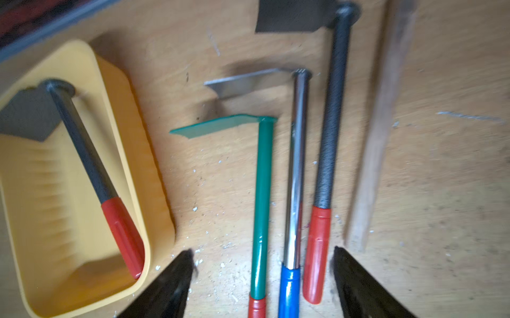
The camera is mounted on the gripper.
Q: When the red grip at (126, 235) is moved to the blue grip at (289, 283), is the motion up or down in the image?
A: down
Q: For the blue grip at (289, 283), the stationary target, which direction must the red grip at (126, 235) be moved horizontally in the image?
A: right
